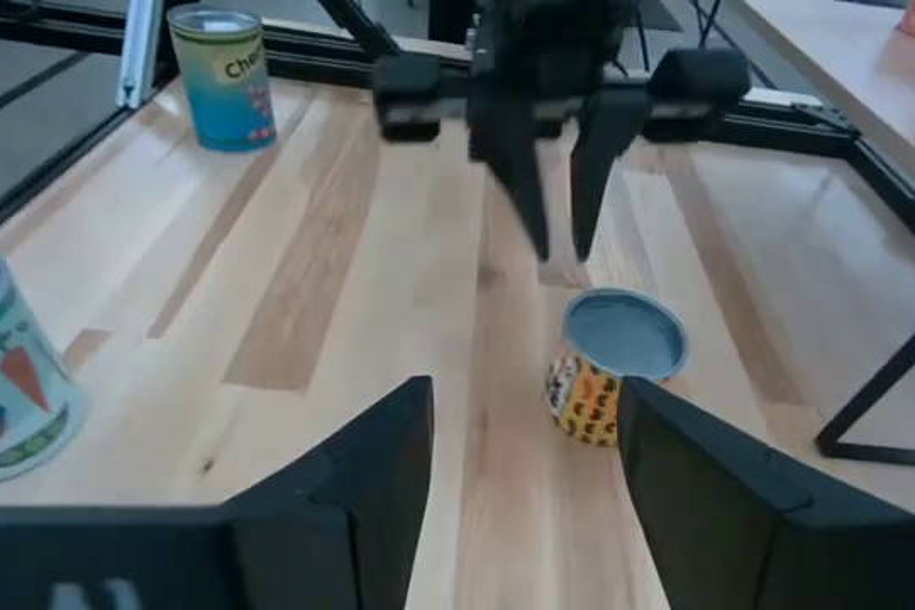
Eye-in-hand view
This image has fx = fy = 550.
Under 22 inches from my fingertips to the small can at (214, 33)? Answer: Yes
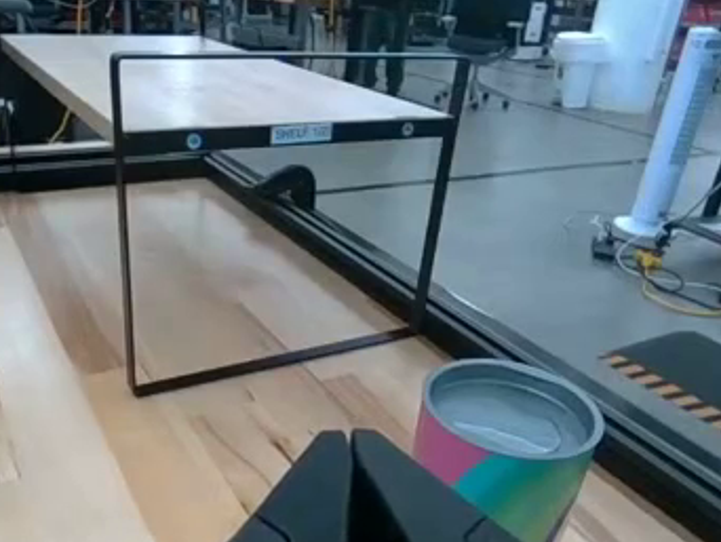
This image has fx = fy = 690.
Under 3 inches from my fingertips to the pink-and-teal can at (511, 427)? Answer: No
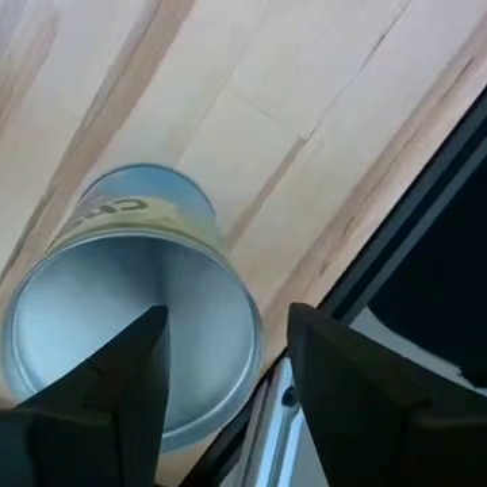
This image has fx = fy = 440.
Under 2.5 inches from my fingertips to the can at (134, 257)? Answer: Yes
